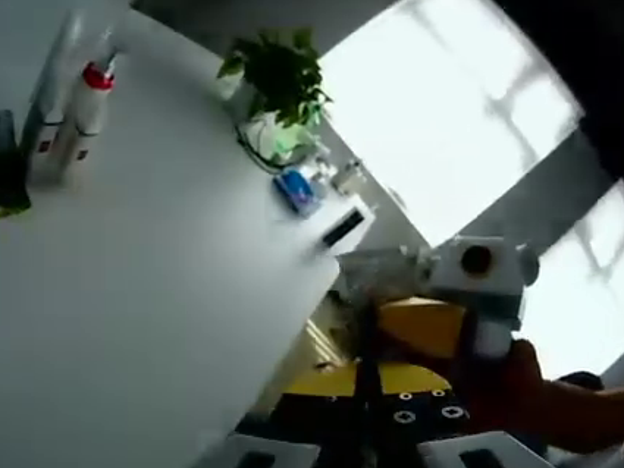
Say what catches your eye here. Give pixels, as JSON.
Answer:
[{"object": "clear tube", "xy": [53, 112]}]

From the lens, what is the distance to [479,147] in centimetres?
211.4

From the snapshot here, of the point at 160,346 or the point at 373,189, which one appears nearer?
the point at 160,346

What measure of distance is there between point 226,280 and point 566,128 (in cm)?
281.2

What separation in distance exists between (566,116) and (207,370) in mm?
2938

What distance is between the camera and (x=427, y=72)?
2105mm

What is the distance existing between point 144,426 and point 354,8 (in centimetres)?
281.9

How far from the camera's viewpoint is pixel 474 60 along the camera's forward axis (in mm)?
1982

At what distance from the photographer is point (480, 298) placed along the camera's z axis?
0.638ft

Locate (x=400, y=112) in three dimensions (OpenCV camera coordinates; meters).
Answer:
(0.662, -0.950, 2.221)

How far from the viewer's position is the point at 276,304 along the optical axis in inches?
19.95

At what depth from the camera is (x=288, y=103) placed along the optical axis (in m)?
0.94

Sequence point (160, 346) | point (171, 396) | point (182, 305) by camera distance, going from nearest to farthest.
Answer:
point (171, 396), point (160, 346), point (182, 305)

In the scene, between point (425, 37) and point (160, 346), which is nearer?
point (160, 346)

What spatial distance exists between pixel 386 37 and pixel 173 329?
258.7cm

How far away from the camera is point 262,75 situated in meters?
0.90

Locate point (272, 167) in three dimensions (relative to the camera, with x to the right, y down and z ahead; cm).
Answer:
(-12.5, -20.0, 93.9)

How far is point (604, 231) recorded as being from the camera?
6.236ft
